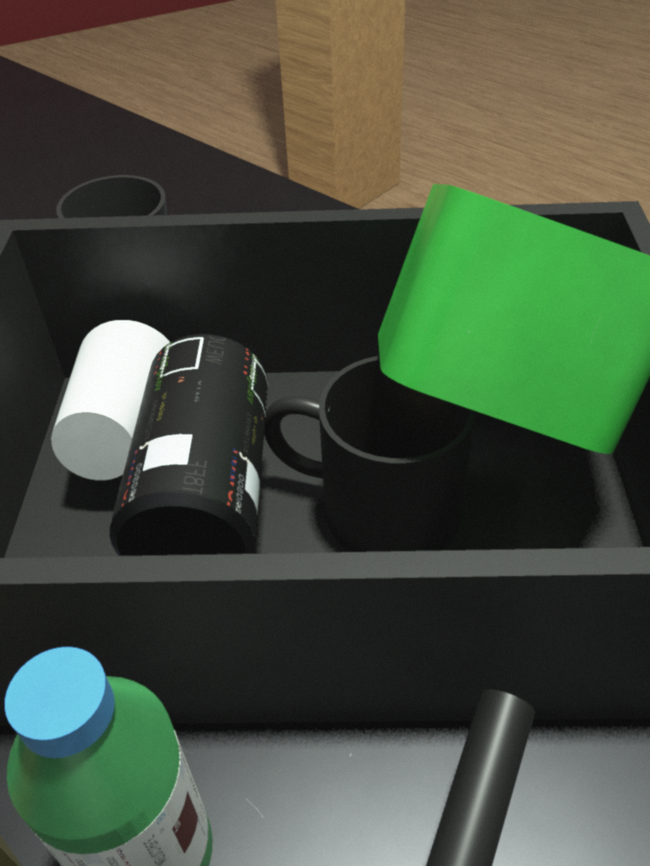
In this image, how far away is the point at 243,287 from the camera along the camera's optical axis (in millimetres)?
511

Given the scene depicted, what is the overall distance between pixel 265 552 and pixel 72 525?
0.12 m

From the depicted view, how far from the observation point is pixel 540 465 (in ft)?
1.62

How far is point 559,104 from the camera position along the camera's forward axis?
8.341ft

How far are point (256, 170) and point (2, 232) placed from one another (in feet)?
1.11

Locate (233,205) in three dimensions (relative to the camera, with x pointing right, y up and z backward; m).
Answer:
(-0.081, 0.202, -0.725)

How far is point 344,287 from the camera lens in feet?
1.67

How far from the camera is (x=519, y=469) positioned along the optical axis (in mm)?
492

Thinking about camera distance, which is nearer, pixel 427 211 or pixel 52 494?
pixel 427 211

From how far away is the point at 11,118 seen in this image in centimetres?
86.4

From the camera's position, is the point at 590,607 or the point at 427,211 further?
the point at 427,211

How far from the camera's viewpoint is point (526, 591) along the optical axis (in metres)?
0.31

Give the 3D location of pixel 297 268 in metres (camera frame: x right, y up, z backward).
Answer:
(-0.017, 0.101, -0.501)

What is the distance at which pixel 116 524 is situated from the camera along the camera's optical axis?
14.28 inches

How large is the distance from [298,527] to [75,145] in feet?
1.78

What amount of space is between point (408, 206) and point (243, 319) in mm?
1730
